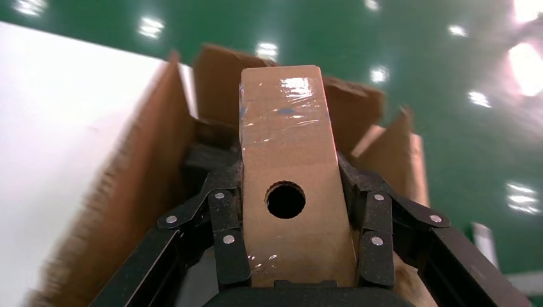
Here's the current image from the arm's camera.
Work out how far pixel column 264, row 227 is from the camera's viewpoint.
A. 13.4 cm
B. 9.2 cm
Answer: A. 13.4 cm
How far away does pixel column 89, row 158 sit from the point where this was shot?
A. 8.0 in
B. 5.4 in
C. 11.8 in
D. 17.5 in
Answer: D. 17.5 in
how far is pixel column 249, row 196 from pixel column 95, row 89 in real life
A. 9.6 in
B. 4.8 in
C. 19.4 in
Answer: C. 19.4 in
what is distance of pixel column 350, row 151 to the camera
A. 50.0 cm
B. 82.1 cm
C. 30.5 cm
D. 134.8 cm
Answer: A. 50.0 cm
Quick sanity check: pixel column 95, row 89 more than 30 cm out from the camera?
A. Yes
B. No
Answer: A. Yes
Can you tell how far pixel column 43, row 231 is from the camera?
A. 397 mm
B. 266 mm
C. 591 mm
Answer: A. 397 mm
